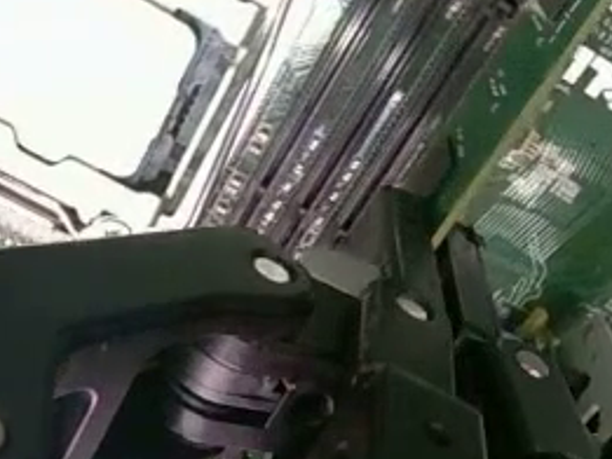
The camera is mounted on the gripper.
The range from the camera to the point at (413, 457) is 0.088 m.
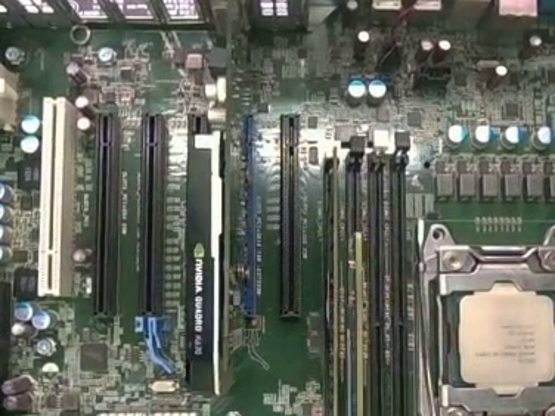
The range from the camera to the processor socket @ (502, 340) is 0.248 m.
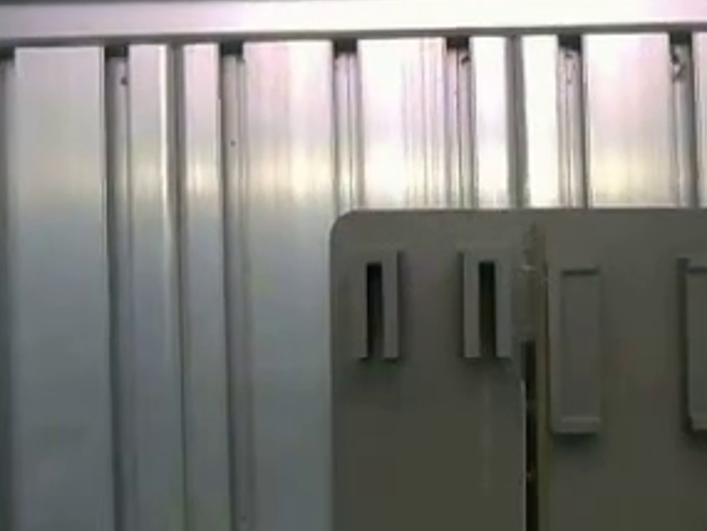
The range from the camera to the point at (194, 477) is 0.348 m.
